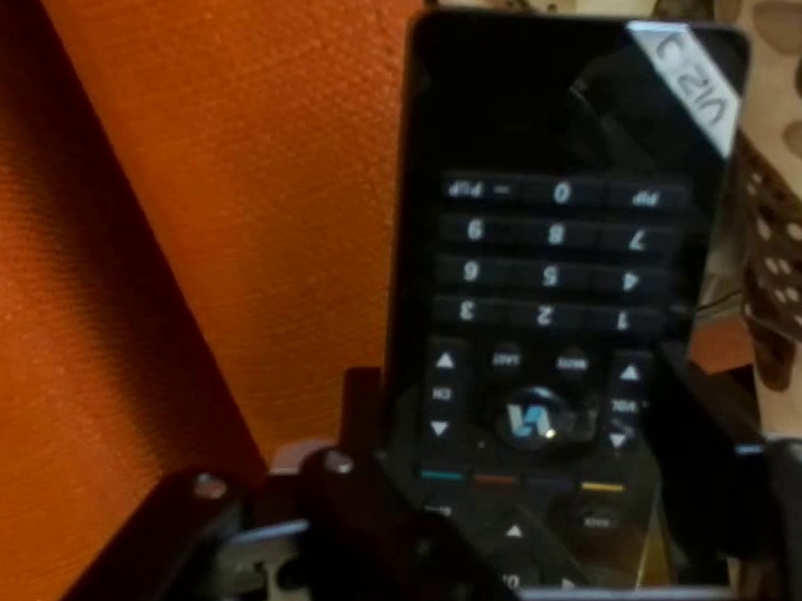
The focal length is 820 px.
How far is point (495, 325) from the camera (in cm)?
15.2
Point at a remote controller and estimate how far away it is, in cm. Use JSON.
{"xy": [570, 112], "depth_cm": 13.7}
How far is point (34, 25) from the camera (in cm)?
21.6
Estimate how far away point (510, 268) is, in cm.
14.8
